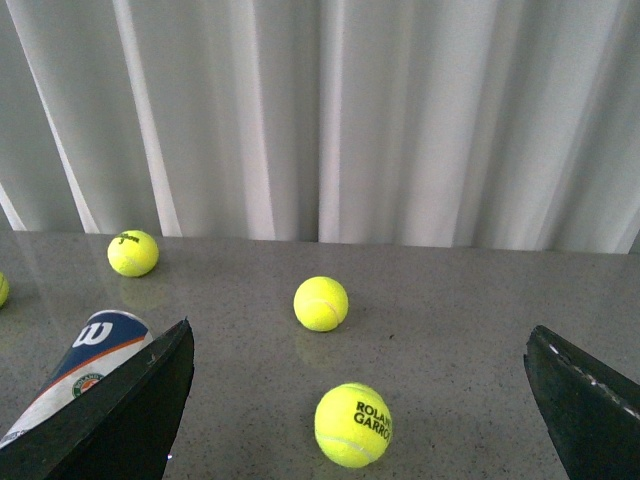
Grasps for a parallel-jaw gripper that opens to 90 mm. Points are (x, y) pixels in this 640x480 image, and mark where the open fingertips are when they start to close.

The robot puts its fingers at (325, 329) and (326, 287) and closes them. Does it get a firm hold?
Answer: Yes

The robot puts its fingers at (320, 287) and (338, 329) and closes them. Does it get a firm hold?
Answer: Yes

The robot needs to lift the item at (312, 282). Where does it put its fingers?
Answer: [[289, 302], [352, 307]]

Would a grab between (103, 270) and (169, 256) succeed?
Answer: No

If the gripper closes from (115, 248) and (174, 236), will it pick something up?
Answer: No

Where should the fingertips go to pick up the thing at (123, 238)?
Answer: [[101, 260], [164, 246]]

